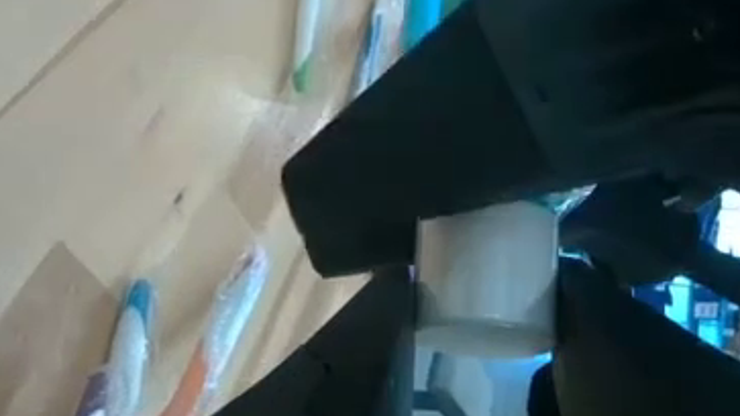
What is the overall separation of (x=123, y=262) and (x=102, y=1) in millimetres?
95

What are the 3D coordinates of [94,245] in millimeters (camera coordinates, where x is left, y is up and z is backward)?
(96, -13, -240)

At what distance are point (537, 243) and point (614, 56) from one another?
1.15 inches

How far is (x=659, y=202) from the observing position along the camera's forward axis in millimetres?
134

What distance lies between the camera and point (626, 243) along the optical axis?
5.21 inches

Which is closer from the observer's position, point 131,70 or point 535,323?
point 535,323

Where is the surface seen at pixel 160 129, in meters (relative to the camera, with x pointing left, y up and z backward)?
(0.083, 0.032, -0.268)

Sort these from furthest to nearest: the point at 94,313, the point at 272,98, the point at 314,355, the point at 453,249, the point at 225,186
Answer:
the point at 272,98, the point at 225,186, the point at 94,313, the point at 453,249, the point at 314,355

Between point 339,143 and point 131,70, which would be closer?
point 339,143

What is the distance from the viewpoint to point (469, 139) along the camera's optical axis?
9.1cm

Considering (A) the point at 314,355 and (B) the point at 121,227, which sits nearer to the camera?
(A) the point at 314,355

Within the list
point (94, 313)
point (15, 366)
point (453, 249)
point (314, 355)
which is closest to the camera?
point (314, 355)

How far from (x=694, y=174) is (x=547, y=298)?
0.089 feet

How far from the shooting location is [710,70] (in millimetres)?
84

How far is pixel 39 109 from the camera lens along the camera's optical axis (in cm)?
21.8

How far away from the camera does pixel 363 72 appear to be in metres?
0.431

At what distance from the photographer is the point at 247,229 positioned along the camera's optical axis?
324 millimetres

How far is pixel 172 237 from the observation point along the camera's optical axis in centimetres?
27.6

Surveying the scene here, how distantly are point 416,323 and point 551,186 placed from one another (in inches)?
1.05

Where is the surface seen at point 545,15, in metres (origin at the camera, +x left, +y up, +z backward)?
(-0.025, 0.027, -0.089)

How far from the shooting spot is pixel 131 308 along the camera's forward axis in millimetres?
248

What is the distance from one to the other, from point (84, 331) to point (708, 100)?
217mm
